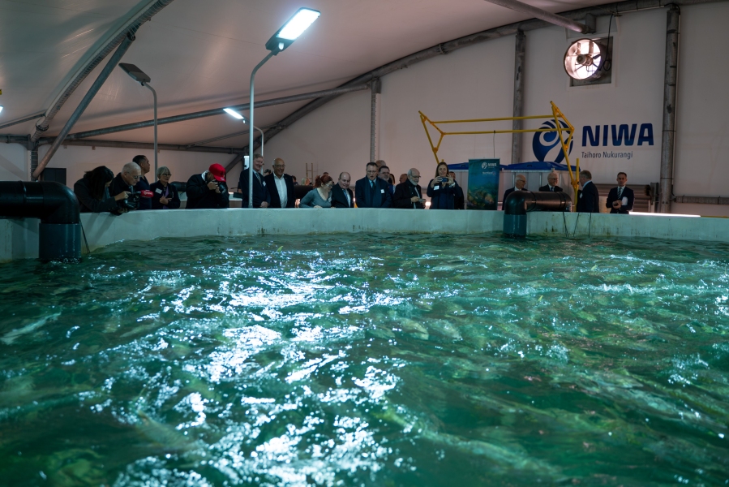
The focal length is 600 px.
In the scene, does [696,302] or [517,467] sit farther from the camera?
[696,302]

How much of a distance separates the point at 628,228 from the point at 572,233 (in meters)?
0.77

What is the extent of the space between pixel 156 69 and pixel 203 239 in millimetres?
8231

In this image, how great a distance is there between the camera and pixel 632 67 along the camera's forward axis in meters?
13.4

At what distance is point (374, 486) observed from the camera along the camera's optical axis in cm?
192

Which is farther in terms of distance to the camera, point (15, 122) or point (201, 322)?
point (15, 122)

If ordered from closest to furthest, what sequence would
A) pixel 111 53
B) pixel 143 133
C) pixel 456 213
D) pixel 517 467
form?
pixel 517 467, pixel 456 213, pixel 111 53, pixel 143 133

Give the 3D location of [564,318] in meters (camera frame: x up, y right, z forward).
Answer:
(-0.50, 1.33, 3.97)

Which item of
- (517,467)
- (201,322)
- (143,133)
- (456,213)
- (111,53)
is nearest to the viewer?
(517,467)

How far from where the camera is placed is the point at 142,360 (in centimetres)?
297

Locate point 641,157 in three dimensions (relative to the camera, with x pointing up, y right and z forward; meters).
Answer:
(1.92, 6.14, 13.32)

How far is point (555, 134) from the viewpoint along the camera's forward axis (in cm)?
1466

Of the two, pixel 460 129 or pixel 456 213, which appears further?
pixel 460 129

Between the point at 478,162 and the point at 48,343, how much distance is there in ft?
24.6

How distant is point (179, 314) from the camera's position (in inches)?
152

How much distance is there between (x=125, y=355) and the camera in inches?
120

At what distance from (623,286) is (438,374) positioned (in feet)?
9.40

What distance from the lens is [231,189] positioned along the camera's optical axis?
2117 cm

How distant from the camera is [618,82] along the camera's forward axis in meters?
13.6

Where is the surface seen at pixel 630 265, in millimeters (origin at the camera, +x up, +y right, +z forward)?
(-221, 2730, 6152)

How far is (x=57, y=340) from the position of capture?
3.27 meters

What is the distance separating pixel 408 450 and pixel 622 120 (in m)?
13.2

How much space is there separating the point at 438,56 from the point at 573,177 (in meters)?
6.97
